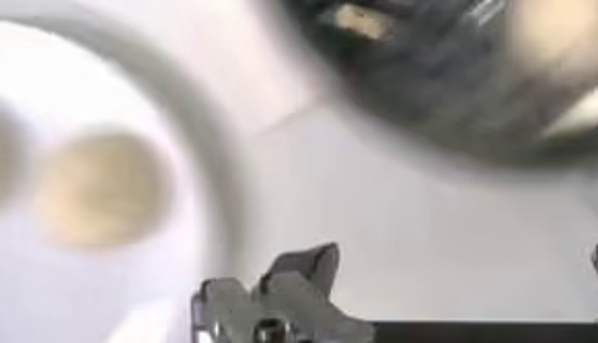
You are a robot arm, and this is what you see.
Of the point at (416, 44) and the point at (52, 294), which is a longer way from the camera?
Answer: the point at (52, 294)
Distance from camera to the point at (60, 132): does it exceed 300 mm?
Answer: yes
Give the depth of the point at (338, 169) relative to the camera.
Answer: 526 mm
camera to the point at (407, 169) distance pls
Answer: 527 mm
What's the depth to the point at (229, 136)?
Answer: 521 mm
